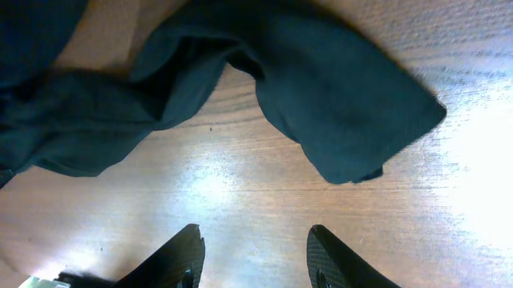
- left or right of the jaws: the black cloth at <342, 101>
a: right b: left
- a
- Guess how far the black cloth at <342, 101> is from the lens.
a: 78 millimeters b: 165 millimeters
- b
